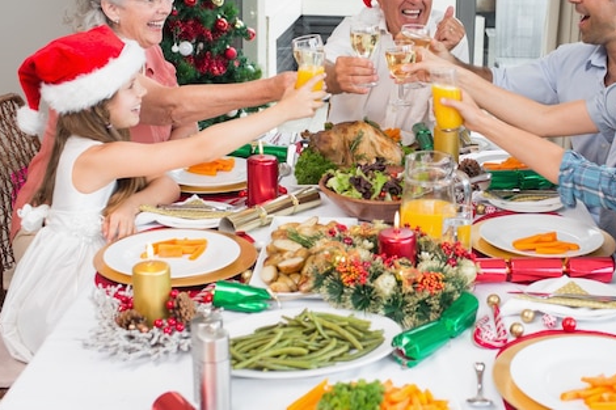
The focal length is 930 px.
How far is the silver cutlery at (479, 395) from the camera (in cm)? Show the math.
Edges: (475, 362), (486, 409)
True size ≈ 7.2 cm
Size in pixels = sqrt((486 - 475)^2 + (409 - 362)^2) = 48 px
Distance from the camera = focal length * true size / size in pixels = 930 * 7.2 / 48 = 139.5 cm
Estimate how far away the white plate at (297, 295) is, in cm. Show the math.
Edges: (248, 282), (356, 219)
True size ≈ 25.1 cm
Size in pixels = sqrt((356 - 248)^2 + (282 - 219)^2) = 125 px
Distance from the camera = focal length * true size / size in pixels = 930 * 25.1 / 125 = 186.7 cm
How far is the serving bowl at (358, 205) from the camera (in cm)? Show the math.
Edges: (319, 182), (399, 210)
True size ≈ 19.2 cm
Size in pixels = sqrt((399 - 319)^2 + (210 - 182)^2) = 85 px
Distance from the camera = focal length * true size / size in pixels = 930 * 19.2 / 85 = 210.1 cm
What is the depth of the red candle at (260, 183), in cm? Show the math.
Edges: (259, 154), (259, 204)
True size ≈ 12.2 cm
Size in pixels = 204 - 154 = 50 px
Distance from the camera = focal length * true size / size in pixels = 930 * 12.2 / 50 = 226.9 cm
